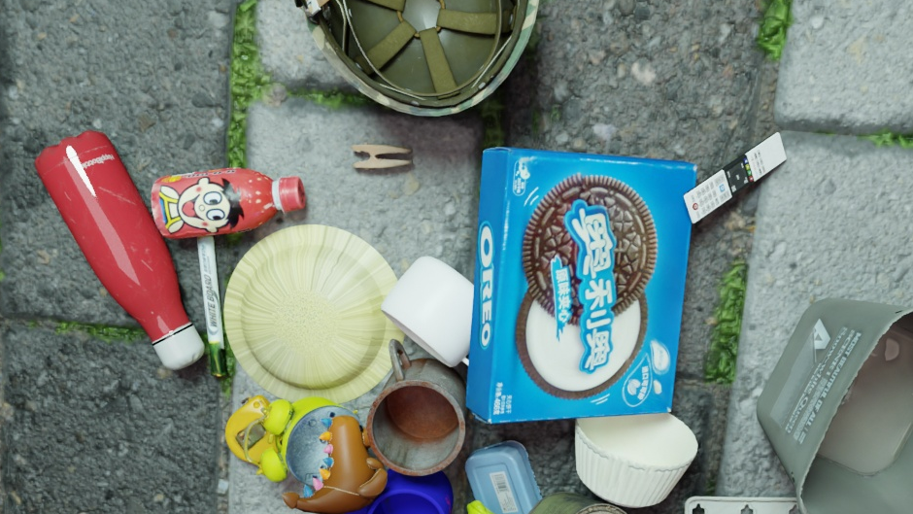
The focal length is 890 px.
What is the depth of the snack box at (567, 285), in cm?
80.4
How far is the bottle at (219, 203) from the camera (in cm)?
85.1
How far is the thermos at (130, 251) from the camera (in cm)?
86.1
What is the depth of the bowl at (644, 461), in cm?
84.6
